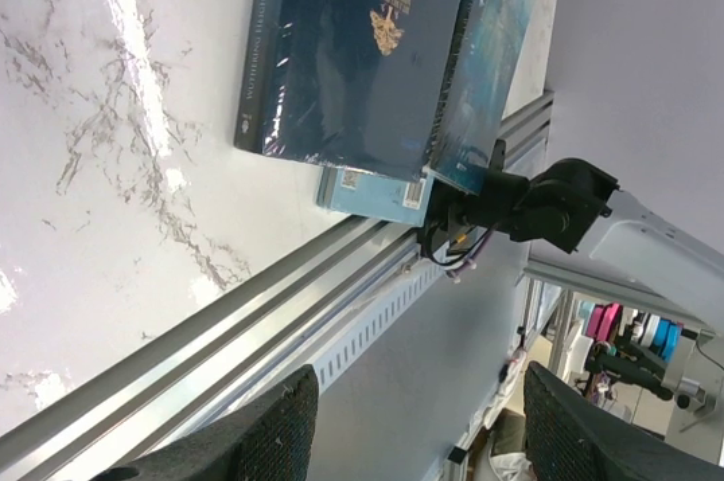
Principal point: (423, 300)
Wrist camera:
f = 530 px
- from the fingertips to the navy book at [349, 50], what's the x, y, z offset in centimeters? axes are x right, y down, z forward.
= (-4.1, -16.2, 15.1)
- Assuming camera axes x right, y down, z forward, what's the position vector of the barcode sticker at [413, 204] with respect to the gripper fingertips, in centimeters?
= (-0.7, -10.4, 31.5)
